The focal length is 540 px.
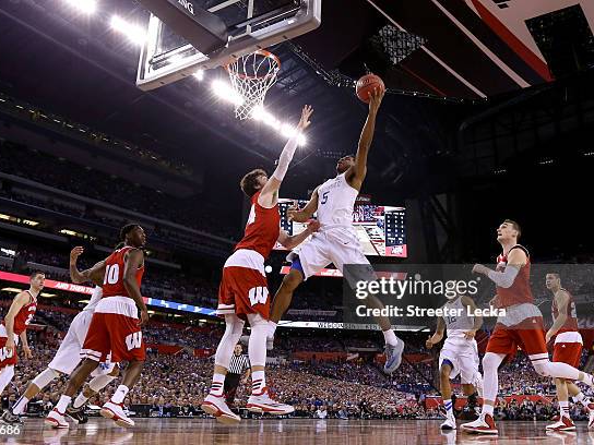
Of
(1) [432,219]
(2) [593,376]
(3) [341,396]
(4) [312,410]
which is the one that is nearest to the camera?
(2) [593,376]

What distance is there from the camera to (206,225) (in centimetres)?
3436

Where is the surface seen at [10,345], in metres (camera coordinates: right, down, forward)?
(-3.51, 1.50, 6.48)

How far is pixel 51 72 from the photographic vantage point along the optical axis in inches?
932

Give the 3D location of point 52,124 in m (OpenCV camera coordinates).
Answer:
(-12.71, -5.09, 27.64)

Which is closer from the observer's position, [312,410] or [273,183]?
[273,183]

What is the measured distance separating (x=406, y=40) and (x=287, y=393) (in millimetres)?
17053

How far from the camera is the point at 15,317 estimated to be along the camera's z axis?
6.90 meters

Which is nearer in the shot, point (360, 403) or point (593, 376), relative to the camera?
point (593, 376)

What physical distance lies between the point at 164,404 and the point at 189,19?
13006 mm

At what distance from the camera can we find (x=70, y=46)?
20447mm

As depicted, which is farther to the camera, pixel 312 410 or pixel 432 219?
pixel 432 219

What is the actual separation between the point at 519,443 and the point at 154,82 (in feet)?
17.4

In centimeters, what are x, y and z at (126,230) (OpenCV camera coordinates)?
(-176, 8, 550)

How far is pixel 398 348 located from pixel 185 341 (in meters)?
25.8

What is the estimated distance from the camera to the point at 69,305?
27.8 metres

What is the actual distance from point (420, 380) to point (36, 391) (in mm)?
24303

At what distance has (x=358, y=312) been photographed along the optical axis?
32.8m

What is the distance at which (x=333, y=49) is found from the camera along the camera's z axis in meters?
7.48

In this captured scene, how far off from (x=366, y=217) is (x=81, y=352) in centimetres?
2280

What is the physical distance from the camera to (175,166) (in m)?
32.9

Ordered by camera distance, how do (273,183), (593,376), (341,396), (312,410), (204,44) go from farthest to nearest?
1. (341,396)
2. (312,410)
3. (593,376)
4. (204,44)
5. (273,183)

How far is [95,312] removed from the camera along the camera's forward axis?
17.3 feet
